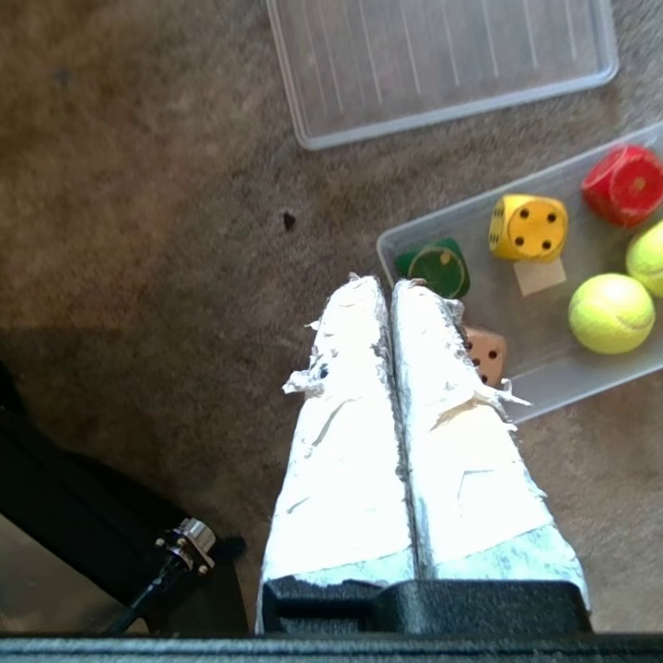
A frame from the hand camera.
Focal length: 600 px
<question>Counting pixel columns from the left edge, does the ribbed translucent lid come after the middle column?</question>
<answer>Yes</answer>
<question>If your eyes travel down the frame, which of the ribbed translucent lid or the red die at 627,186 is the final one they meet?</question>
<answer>The red die</answer>
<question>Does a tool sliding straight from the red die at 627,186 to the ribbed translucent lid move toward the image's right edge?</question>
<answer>No</answer>
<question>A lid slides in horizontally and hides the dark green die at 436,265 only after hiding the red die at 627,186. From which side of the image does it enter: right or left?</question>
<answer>Right</answer>
